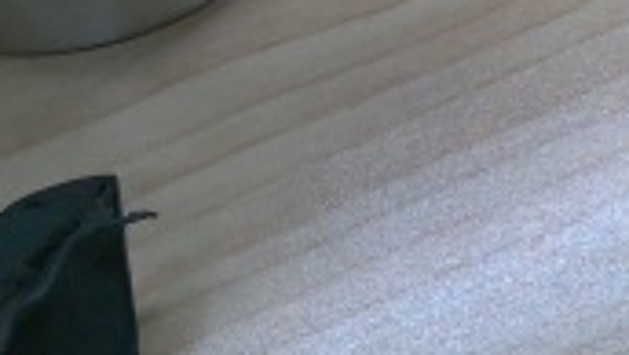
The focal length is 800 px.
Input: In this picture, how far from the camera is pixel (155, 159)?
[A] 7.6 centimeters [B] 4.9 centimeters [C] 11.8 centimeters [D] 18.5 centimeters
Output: C
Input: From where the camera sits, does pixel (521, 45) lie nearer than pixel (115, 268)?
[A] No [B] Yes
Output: A
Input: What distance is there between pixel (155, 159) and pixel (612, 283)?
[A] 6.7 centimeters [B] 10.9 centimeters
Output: A
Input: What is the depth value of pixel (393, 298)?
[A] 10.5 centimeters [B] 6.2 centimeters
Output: A
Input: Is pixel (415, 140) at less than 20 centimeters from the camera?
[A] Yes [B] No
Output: A
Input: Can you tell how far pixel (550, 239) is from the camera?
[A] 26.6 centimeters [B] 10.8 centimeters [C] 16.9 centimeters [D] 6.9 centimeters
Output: B
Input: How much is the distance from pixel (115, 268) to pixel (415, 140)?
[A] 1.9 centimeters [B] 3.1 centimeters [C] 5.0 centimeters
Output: C
